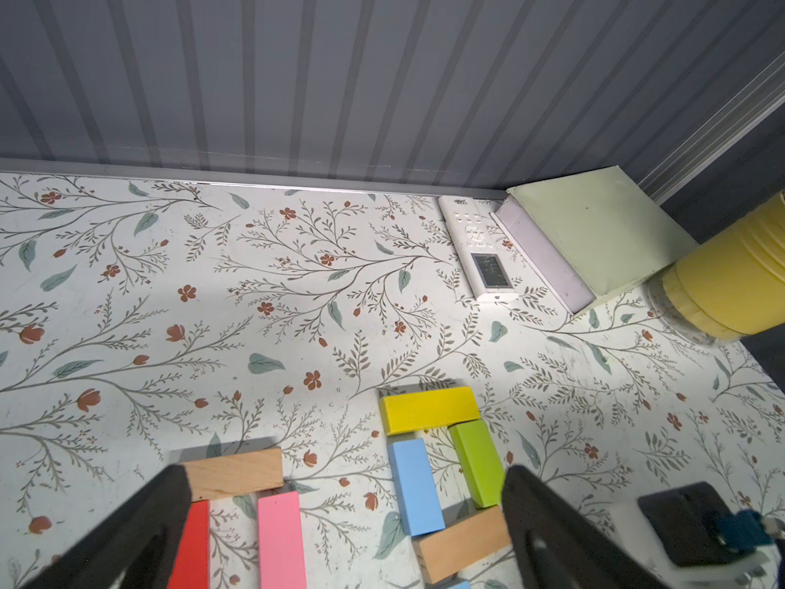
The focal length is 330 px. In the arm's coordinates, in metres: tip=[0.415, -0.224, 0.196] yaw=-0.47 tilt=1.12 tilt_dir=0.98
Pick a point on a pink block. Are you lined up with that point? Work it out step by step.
Pink block: at (280, 518)
Going straight down, the gripper lands at: (285, 522)
Offset right in the image ≈ -0.004 m
Offset up in the image ≈ 0.001 m
Image right, in the arm's axes = (cos(yaw), sin(yaw)) = (cos(-0.47), sin(-0.47)) = (0.892, -0.453)
Image up, in the arm's axes = (-sin(yaw), cos(yaw)) = (0.453, 0.892)
Move = offset right * image right + offset up * image up = -0.004 * (0.892, -0.453) + 0.001 * (0.453, 0.892) = (-0.003, 0.003) m
New position = tip + move = (0.415, -0.224) + (-0.003, 0.003) = (0.412, -0.221) m
Length of the move = sqrt((-0.003)^2 + 0.003^2) = 0.004 m
Lined up (within 0.02 m)? 0.004 < 0.02, so yes
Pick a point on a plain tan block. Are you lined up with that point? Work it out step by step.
Plain tan block: at (234, 475)
Going straight down, the gripper lands at: (285, 522)
Offset right in the image ≈ -0.039 m
Offset up in the image ≈ 0.025 m
Image right, in the arm's axes = (cos(yaw), sin(yaw)) = (cos(-0.47), sin(-0.47)) = (0.892, -0.453)
Image up, in the arm's axes = (-sin(yaw), cos(yaw)) = (0.453, 0.892)
Move = offset right * image right + offset up * image up = -0.039 * (0.892, -0.453) + 0.025 * (0.453, 0.892) = (-0.023, 0.040) m
New position = tip + move = (0.415, -0.224) + (-0.023, 0.040) = (0.392, -0.184) m
Length of the move = sqrt((-0.023)^2 + 0.040^2) = 0.046 m
Lined up (within 0.02 m)? 0.046 >= 0.02, so no
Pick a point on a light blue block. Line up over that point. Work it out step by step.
Light blue block: at (418, 499)
Going straight down, the gripper lands at: (285, 522)
Offset right in the image ≈ 0.098 m
Offset up in the image ≈ 0.014 m
Image right, in the arm's axes = (cos(yaw), sin(yaw)) = (cos(-0.47), sin(-0.47)) = (0.892, -0.453)
Image up, in the arm's axes = (-sin(yaw), cos(yaw)) = (0.453, 0.892)
Move = offset right * image right + offset up * image up = 0.098 * (0.892, -0.453) + 0.014 * (0.453, 0.892) = (0.094, -0.032) m
New position = tip + move = (0.415, -0.224) + (0.094, -0.032) = (0.509, -0.256) m
Length of the move = sqrt(0.094^2 + (-0.032)^2) = 0.099 m
Lined up before moving (within 0.02 m)? 0.099 >= 0.02, so no
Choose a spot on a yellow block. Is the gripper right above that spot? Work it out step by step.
Yellow block: at (411, 412)
Going straight down, the gripper lands at: (285, 522)
Offset right in the image ≈ 0.100 m
Offset up in the image ≈ 0.077 m
Image right, in the arm's axes = (cos(yaw), sin(yaw)) = (cos(-0.47), sin(-0.47)) = (0.892, -0.453)
Image up, in the arm's axes = (-sin(yaw), cos(yaw)) = (0.453, 0.892)
Move = offset right * image right + offset up * image up = 0.100 * (0.892, -0.453) + 0.077 * (0.453, 0.892) = (0.124, 0.023) m
New position = tip + move = (0.415, -0.224) + (0.124, 0.023) = (0.539, -0.201) m
Length of the move = sqrt(0.124^2 + 0.023^2) = 0.126 m
Lined up (within 0.02 m)? 0.126 >= 0.02, so no
